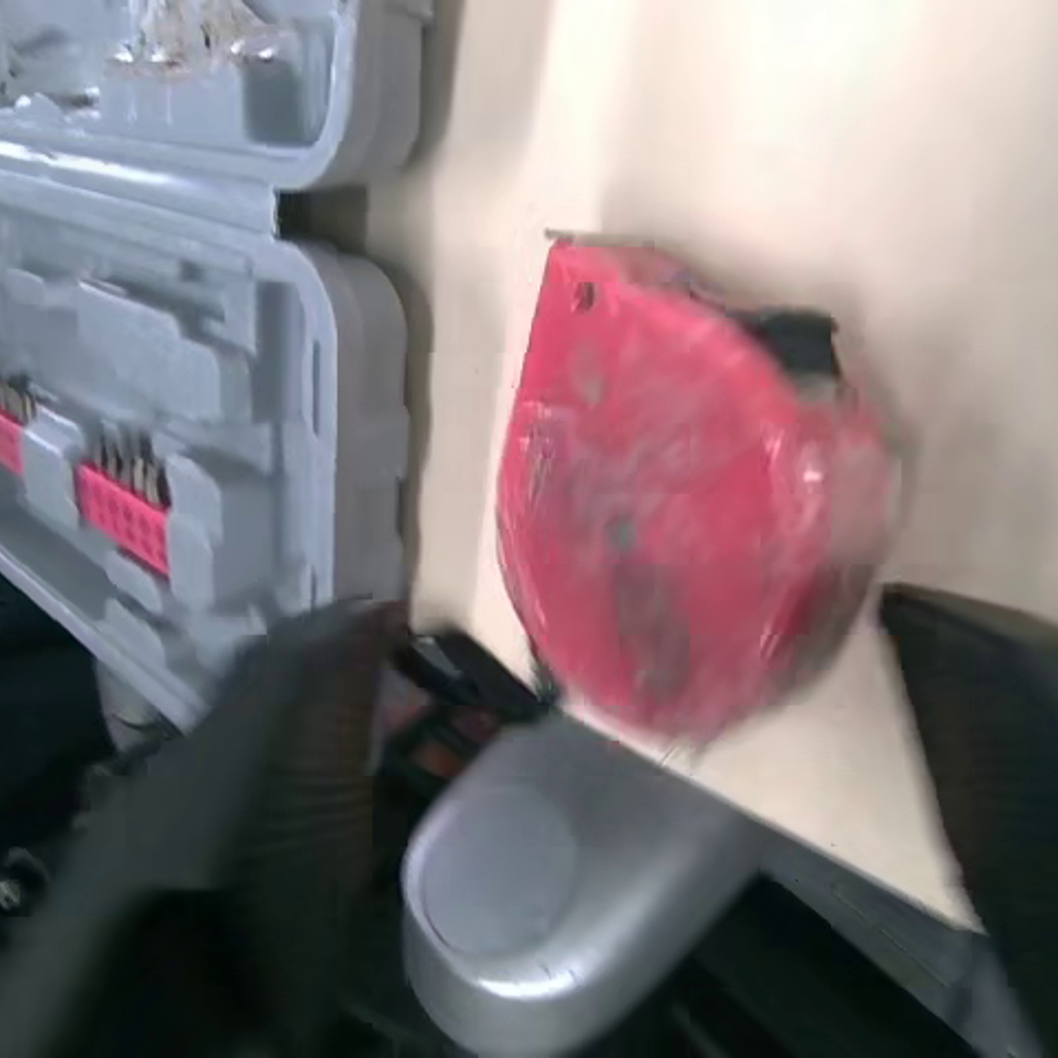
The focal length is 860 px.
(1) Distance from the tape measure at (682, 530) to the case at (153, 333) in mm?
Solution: I'd say 143 millimeters.
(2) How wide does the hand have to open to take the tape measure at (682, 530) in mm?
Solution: Approximately 55 millimeters.
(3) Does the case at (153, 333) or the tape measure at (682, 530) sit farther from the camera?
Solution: The case, by depth.
